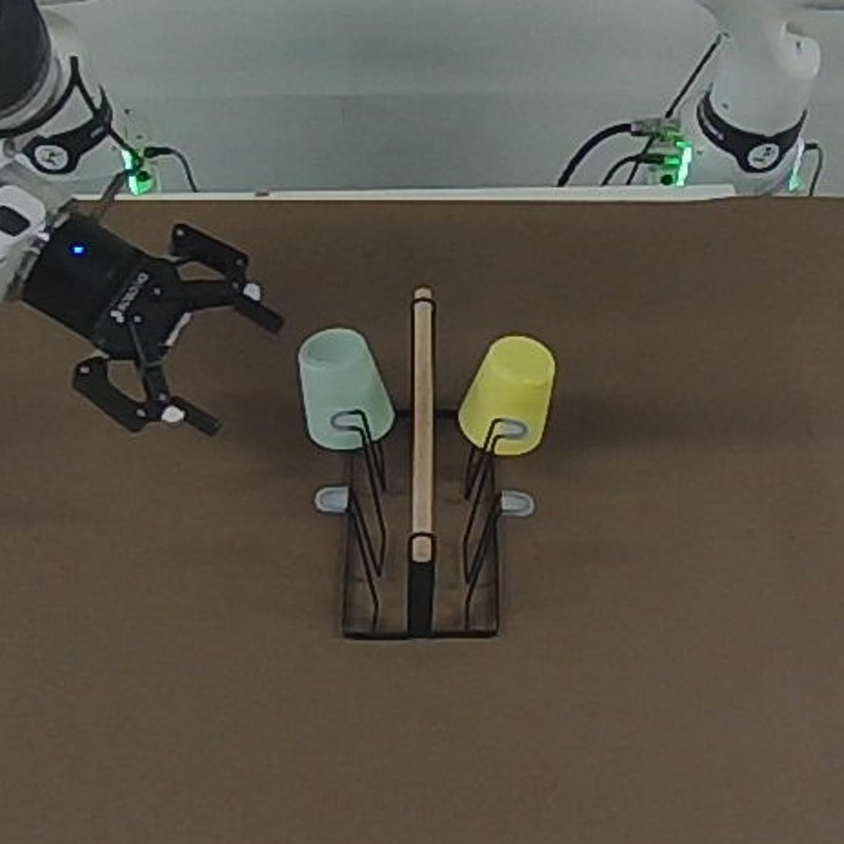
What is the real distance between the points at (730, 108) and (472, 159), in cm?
79.8
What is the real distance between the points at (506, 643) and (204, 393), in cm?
38.1
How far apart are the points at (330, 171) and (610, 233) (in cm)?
92.7
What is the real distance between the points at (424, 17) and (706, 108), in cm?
61.0
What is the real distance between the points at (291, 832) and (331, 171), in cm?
141.3
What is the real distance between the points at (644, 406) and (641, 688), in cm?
28.9
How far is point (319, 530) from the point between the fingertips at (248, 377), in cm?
23.0
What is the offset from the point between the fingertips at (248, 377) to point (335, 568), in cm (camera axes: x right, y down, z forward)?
5.2, 16.1, 16.5
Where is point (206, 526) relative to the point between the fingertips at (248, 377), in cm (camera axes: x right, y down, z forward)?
-6.5, 12.7, 18.9
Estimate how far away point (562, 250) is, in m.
1.209
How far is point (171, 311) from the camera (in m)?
0.790
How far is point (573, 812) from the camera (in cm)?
86.2
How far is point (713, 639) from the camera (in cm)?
94.7
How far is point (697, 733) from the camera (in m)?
0.900
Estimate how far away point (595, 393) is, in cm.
109.8
